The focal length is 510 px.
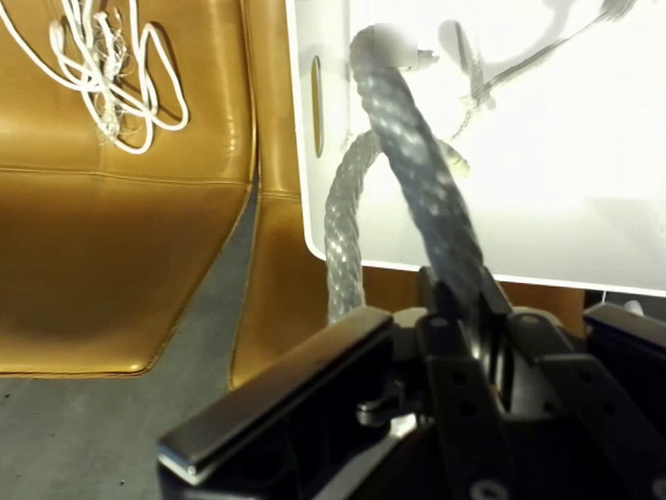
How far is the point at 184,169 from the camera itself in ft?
2.126

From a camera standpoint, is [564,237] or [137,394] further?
[137,394]

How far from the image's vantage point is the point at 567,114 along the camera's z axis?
0.527 metres

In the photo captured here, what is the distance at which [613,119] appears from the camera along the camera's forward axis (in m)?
0.520

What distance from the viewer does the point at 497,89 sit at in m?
0.525

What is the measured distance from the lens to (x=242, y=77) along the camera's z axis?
0.579m

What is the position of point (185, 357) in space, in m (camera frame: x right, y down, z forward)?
(-0.190, 0.140, 0.676)

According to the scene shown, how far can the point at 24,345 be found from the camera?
0.530 m

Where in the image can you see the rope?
[420,160]

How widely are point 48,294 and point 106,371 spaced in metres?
0.135

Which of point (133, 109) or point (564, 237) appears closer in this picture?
point (564, 237)

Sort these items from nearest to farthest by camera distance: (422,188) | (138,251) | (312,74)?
(422,188), (312,74), (138,251)

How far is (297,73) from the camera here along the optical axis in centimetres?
41.5

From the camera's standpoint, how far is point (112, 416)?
1.998 feet

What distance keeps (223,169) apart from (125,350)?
24.4 cm

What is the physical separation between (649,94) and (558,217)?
0.500 feet

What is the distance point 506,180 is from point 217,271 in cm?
45.3

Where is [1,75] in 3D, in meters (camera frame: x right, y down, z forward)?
(-0.392, -0.208, 0.637)
